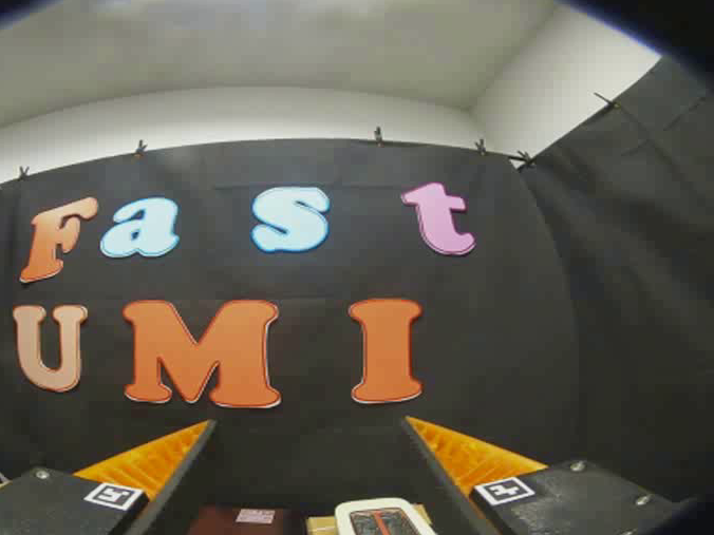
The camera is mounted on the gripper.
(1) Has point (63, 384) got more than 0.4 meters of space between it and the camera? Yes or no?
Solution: Yes.
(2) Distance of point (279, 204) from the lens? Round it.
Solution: 0.86 meters.
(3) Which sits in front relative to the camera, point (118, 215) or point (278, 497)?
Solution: Point (278, 497).
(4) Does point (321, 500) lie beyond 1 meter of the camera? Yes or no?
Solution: No.
